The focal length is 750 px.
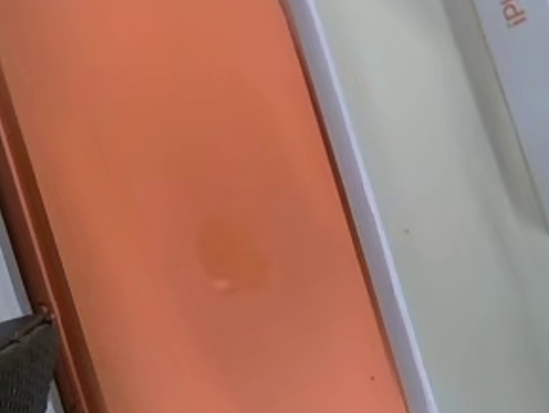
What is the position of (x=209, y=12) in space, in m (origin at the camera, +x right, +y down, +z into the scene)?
(-0.013, -0.038, 0.151)

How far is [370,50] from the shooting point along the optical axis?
0.807 ft

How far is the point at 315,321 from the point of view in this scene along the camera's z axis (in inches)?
5.90

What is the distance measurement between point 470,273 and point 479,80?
0.078m

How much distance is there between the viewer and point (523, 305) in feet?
0.912

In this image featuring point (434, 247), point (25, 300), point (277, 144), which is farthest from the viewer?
point (434, 247)

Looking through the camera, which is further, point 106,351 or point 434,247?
point 434,247

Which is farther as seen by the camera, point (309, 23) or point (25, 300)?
point (309, 23)

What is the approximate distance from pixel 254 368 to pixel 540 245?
19.7 cm

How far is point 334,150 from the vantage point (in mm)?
169

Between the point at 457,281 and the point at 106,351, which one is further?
the point at 457,281

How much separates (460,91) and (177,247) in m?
0.179

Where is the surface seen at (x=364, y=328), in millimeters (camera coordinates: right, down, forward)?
(19, 26, 160)

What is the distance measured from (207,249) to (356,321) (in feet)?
0.140

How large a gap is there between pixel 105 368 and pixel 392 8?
186mm

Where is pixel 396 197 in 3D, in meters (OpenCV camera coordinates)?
(0.038, -0.002, 0.237)

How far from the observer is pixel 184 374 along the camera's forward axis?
123 mm

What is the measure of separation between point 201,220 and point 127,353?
0.096 ft

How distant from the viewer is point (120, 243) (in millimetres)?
121

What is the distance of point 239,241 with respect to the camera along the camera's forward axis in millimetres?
140

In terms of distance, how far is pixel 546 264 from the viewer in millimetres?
297

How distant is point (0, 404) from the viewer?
78 mm

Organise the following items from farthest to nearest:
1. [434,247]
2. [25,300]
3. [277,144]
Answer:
[434,247]
[277,144]
[25,300]
